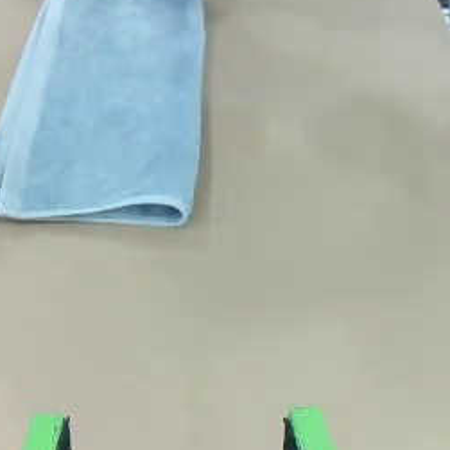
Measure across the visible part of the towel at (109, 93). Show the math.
True size: about 18.2 cm
Edge pixels: (10, 88), (202, 98)
Size in the image = sqrt((202 - 10)^2 + (98 - 88)^2) = 192 px
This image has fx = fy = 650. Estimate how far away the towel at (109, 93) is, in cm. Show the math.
Depth = focal length * true size / size in the image = 650 * 18.2 / 192 = 61.6 cm
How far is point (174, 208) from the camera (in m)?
0.509
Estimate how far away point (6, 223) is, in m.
0.508
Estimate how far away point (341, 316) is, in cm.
47.0
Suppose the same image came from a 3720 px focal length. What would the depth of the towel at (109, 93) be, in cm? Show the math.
Depth = focal length * true size / size in the image = 3720 * 18.2 / 192 = 352.6 cm
